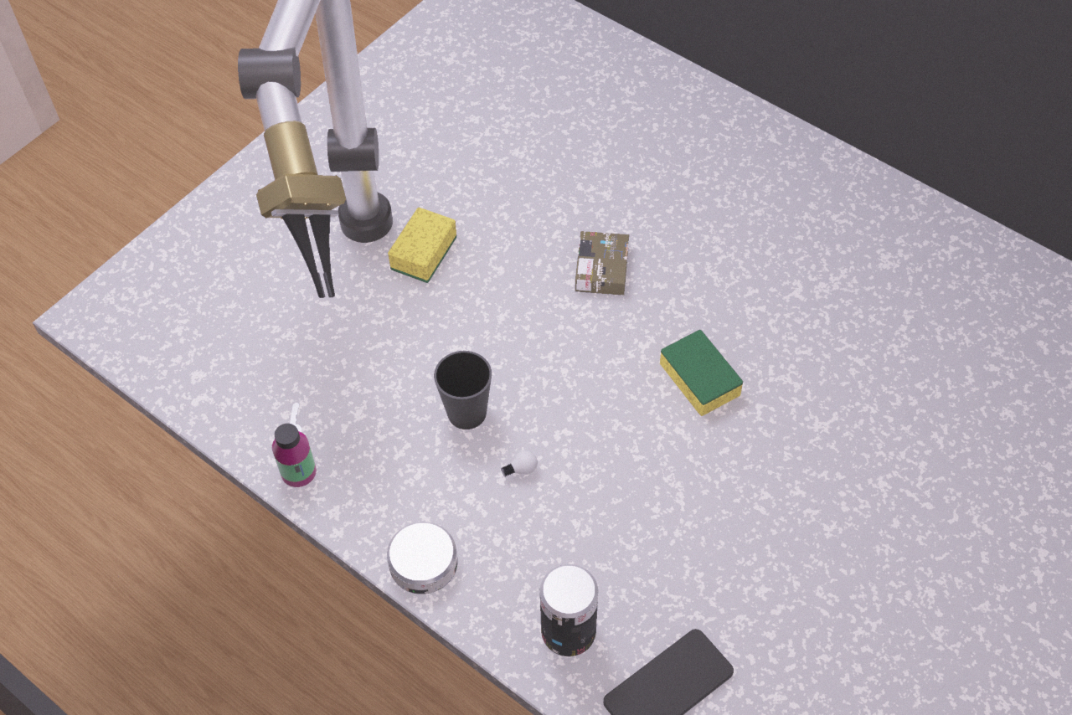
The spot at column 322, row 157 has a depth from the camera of 2.08 m.
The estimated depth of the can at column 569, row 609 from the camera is 1.53 m.
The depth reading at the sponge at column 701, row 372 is 1.81 m.
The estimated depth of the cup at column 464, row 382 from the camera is 1.81 m.
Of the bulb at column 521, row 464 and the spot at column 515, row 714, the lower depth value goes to the bulb at column 521, row 464.
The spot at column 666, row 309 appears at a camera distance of 1.91 m.
